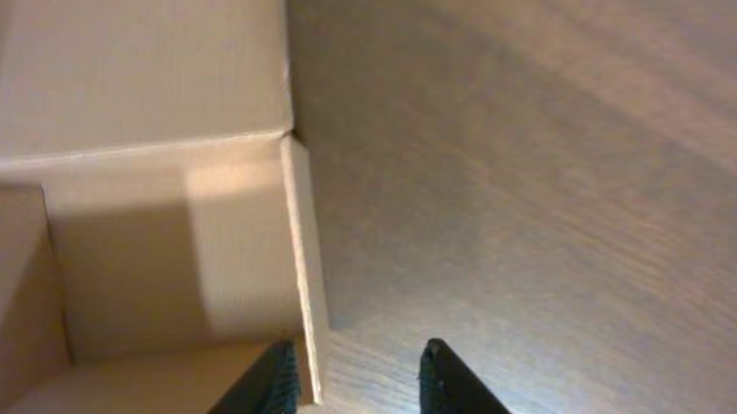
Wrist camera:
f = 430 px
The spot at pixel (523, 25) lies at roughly 0.303 m from the camera.
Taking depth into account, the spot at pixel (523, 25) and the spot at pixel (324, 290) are 0.238 m apart.
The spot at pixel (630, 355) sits 0.323 m from the camera.
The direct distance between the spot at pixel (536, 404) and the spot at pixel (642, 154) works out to 0.204 m.
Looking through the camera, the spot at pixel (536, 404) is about 0.322 m away.
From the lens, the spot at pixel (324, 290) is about 0.308 m away.
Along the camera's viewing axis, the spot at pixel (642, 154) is 0.313 m out.
